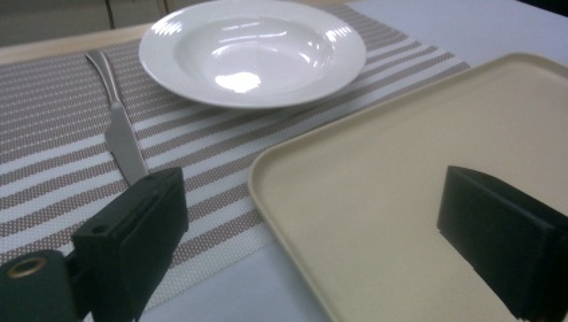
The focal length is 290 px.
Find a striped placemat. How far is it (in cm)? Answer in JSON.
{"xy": [62, 180], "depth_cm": 19.8}
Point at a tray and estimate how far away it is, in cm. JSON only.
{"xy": [346, 184], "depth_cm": 20.8}
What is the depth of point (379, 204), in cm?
19.9
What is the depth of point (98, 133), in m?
0.232
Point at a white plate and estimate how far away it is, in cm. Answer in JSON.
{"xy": [263, 54], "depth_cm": 31.5}
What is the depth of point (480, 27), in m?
0.418
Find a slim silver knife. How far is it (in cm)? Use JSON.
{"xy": [121, 140], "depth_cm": 22.4}
